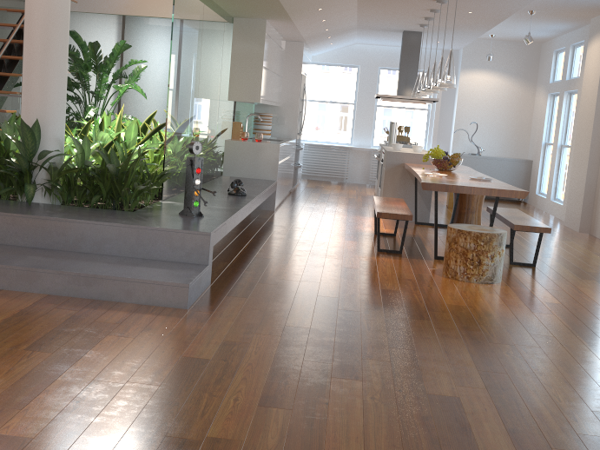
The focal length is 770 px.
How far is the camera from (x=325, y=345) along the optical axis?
406 centimetres

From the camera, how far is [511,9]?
8666 millimetres

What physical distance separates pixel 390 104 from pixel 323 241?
24.2 feet

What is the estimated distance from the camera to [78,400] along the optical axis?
3.03 metres

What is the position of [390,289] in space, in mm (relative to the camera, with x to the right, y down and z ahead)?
(644, 462, 5542)

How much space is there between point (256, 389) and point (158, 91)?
7260mm

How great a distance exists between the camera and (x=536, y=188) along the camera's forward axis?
12.7 m

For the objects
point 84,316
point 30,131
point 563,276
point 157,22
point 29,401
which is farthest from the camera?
point 157,22

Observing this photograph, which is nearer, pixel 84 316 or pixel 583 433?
pixel 583 433

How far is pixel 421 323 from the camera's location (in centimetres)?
468

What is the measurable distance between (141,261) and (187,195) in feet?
2.80

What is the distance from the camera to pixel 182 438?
9.10 feet

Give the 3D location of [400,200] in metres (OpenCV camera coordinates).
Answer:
(1.05, -0.26, 8.08)

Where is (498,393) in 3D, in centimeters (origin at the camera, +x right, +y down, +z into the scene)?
(91, 77, 357)

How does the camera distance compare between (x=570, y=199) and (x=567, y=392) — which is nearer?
(x=567, y=392)

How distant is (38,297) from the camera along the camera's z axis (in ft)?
14.7

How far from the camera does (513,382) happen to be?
12.3ft

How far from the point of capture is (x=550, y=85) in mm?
12398

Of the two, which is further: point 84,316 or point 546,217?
point 546,217

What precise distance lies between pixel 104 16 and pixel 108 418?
8.00 metres

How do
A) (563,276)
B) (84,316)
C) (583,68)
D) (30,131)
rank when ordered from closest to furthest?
1. (84,316)
2. (30,131)
3. (563,276)
4. (583,68)

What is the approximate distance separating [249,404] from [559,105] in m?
9.87

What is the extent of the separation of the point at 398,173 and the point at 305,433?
22.3 ft
